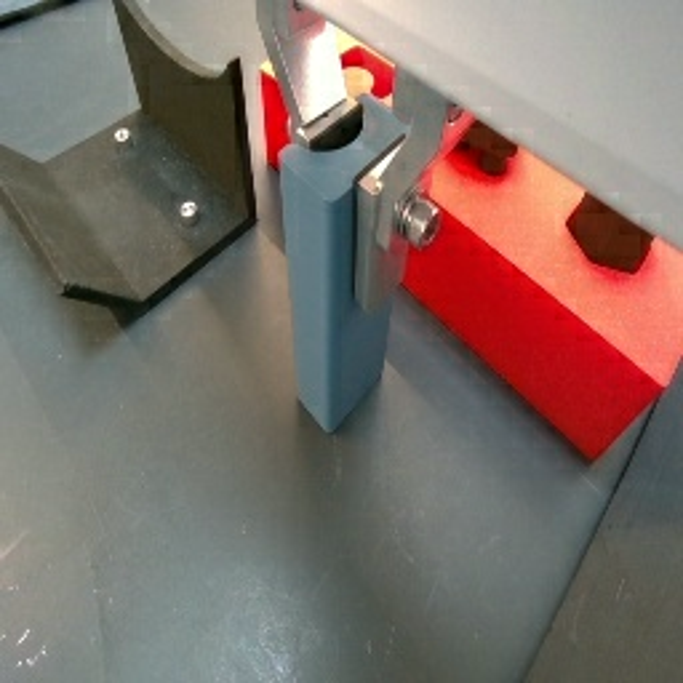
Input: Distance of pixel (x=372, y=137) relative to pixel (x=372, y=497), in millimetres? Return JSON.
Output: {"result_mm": 109}
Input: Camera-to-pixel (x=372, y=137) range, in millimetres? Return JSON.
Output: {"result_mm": 132}
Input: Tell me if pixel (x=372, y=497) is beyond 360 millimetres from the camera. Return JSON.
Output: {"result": false}
